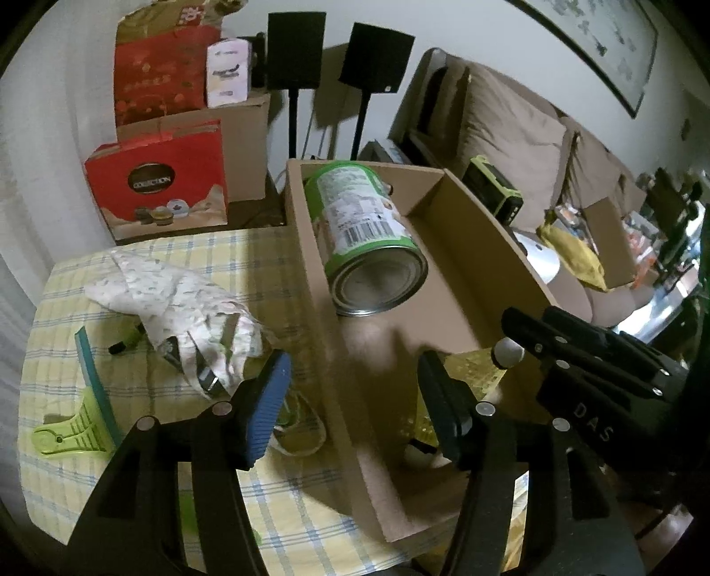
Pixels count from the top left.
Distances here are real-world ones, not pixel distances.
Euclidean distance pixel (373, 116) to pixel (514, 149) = 0.528 m
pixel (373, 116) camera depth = 0.901 m
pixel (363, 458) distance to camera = 0.118 m
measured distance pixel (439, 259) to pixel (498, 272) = 0.092 m
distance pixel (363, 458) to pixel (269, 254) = 0.258 m
